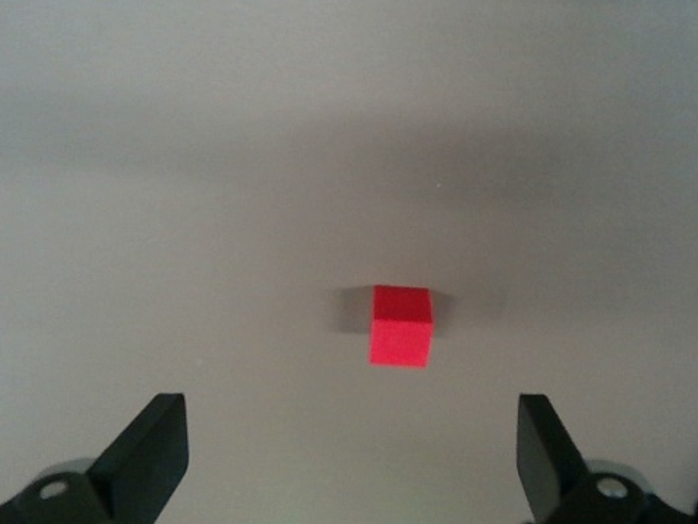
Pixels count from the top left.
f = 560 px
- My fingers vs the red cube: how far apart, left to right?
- Right 1.8 cm
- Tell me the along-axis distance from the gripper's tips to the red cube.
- 17.2 cm
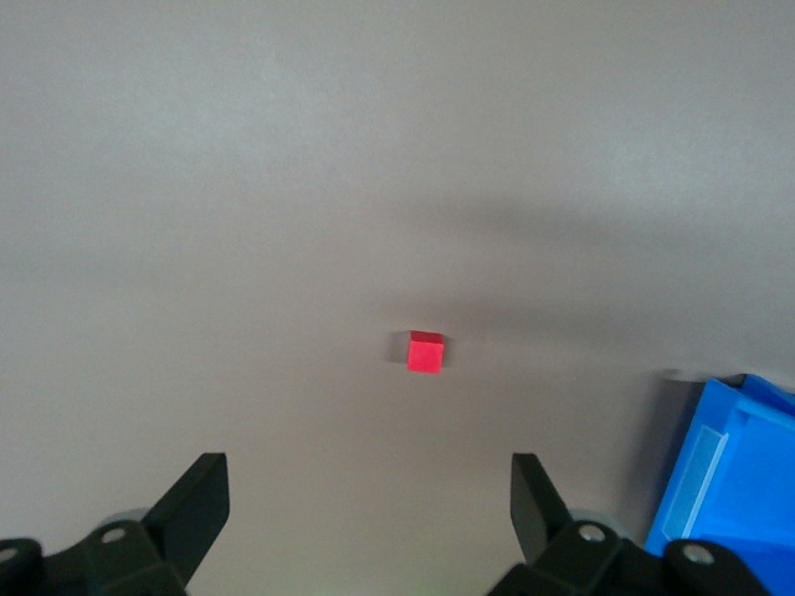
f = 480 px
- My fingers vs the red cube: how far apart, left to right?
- Right 3.7 cm
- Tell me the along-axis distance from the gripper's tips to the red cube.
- 35.1 cm
